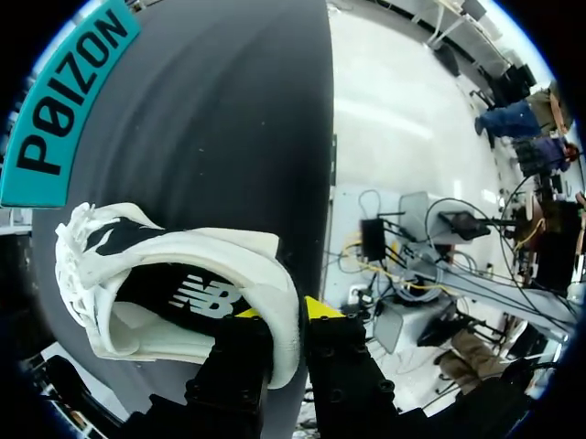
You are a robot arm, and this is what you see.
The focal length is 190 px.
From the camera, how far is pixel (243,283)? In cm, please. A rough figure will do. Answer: 9 centimeters
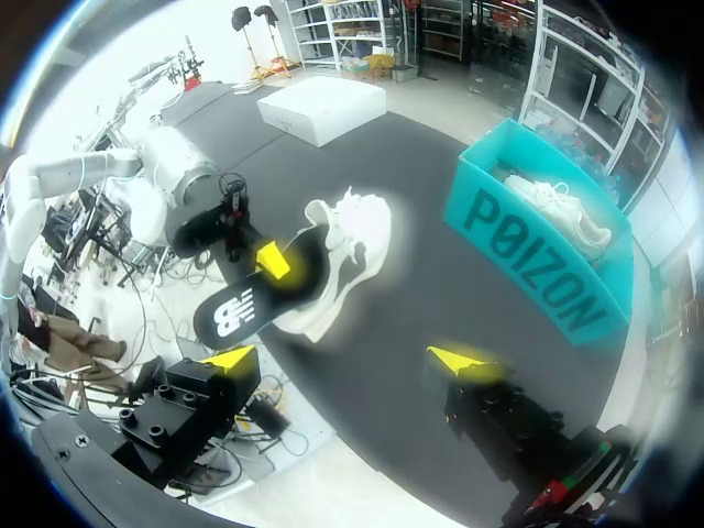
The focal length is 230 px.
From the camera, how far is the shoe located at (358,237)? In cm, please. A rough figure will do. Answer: 34 centimeters
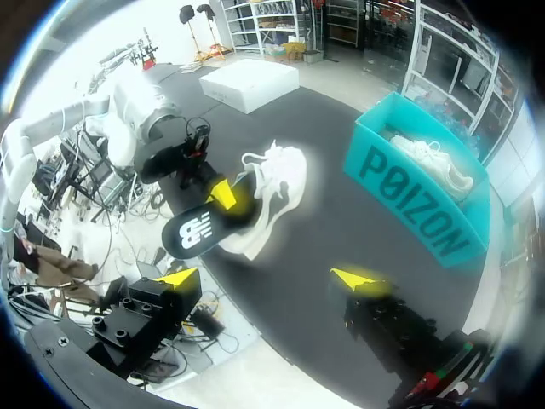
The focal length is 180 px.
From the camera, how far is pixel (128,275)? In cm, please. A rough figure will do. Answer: 82 centimeters
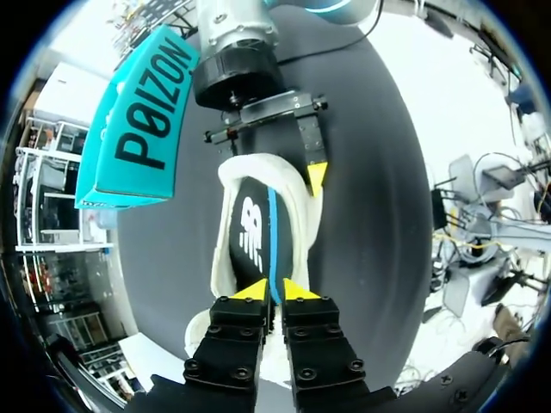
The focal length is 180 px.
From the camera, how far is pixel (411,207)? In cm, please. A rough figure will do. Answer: 18 centimeters
